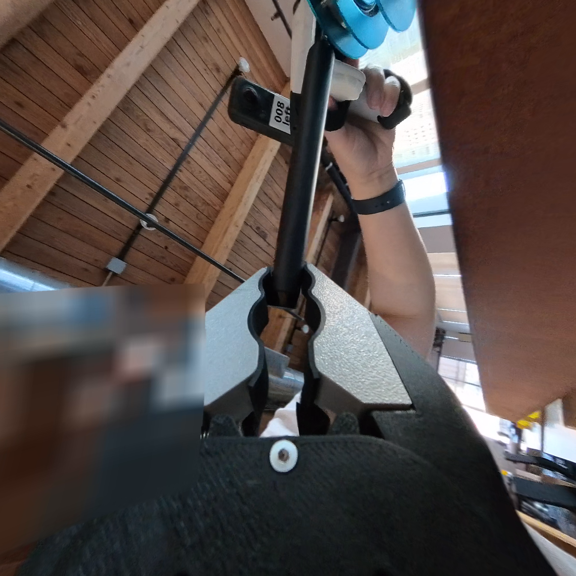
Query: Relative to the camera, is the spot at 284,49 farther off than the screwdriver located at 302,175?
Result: yes
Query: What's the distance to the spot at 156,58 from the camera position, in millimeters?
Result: 2023 mm or so.
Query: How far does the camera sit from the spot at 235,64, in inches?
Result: It's about 102.3 in away.
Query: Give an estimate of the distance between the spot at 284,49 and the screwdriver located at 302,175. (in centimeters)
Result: Looks like 399.1 cm.
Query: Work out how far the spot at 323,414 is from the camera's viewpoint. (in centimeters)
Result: Close to 13.5 cm.
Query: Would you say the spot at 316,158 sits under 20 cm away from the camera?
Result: yes
